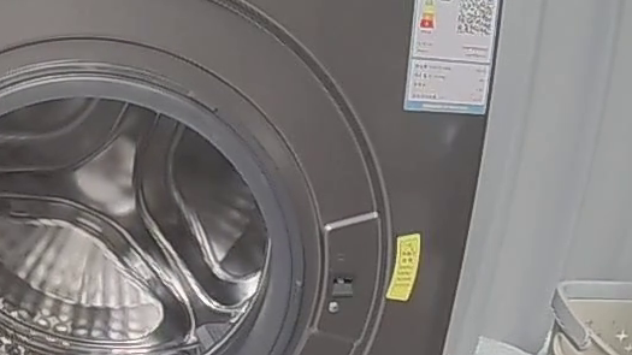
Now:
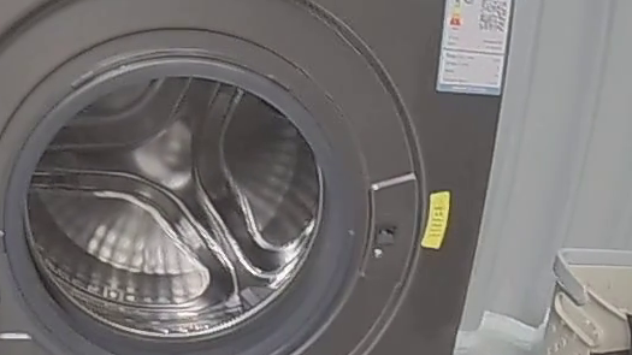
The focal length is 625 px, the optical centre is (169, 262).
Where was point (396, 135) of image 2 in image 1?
[354, 165]
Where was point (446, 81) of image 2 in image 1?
[415, 97]
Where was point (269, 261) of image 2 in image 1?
[228, 295]
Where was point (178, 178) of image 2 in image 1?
[125, 203]
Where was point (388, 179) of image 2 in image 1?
[345, 219]
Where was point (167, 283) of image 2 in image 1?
[118, 317]
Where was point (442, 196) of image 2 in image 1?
[411, 240]
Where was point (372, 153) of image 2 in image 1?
[325, 187]
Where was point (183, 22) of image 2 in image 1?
[83, 30]
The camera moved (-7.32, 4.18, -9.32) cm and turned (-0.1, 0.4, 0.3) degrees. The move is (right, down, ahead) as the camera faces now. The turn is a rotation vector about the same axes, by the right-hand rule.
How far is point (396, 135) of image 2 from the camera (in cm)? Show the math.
In image 1: (354, 165)
Lens distortion: too large to triangulate
Depth by eye ≈ 53.6 cm
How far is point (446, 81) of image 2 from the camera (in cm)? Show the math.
In image 1: (415, 97)
Lens distortion: too large to triangulate
Depth by eye ≈ 51.2 cm
